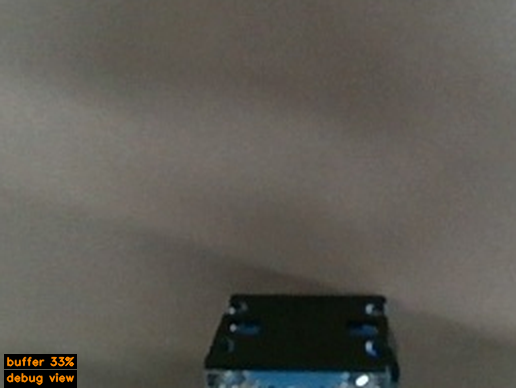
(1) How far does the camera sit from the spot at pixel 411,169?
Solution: 146 mm, roughly.
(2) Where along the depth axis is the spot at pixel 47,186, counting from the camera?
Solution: Around 156 mm.
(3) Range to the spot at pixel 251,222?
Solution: That's 154 mm.
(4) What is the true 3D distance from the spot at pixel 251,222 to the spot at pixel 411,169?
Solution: That's roughly 33 mm.
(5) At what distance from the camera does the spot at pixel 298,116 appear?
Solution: 145 mm or so.
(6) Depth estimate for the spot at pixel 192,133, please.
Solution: Looks like 149 mm.
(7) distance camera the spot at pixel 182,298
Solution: It's 162 mm away.
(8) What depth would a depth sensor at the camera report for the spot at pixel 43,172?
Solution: Looks like 156 mm.
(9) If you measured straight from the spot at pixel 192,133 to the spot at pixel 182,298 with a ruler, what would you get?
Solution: ~36 mm
